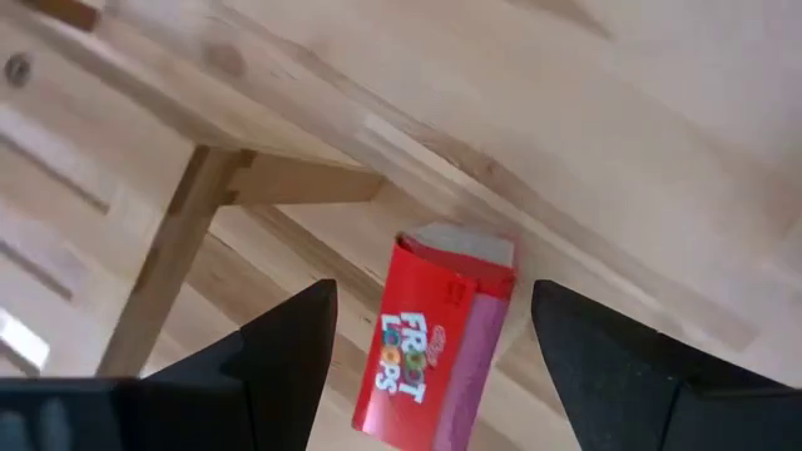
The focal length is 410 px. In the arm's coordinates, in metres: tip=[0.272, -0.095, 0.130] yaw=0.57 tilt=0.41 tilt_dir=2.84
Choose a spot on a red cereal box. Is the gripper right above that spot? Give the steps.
Red cereal box: at (419, 386)
Where the gripper would land: (486, 251)
Offset right in the picture ≈ -0.016 m
Offset up in the picture ≈ -0.044 m
Picture right, in the arm's axes = (cos(yaw), sin(yaw)) = (cos(0.57), sin(0.57)) = (0.842, 0.540)
Picture up, in the arm's axes = (-sin(yaw), cos(yaw)) = (-0.540, 0.842)
Move = offset right × picture right + offset up × picture up = -0.016 × (0.842, 0.540) + (-0.044) × (-0.540, 0.842) = (0.010, -0.046) m
Target = tip + move = (0.272, -0.095) + (0.010, -0.046) = (0.282, -0.141) m
Distance to move = √(0.010² + (-0.046)²) = 0.047 m
Lined up (within 0.02 m)? 0.047 ≥ 0.02, so no
